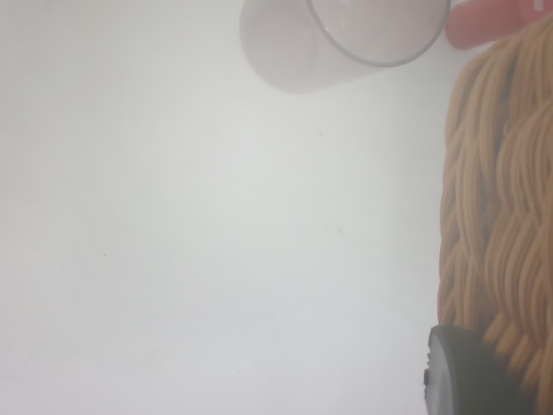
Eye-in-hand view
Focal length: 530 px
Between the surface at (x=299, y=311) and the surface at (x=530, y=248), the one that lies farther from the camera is the surface at (x=299, y=311).
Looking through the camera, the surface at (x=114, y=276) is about 27 cm away.
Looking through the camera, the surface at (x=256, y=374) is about 31 cm away.
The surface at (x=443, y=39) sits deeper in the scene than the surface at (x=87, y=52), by 8 cm.
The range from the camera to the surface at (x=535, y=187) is 9 cm.
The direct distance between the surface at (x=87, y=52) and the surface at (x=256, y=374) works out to 20 cm.
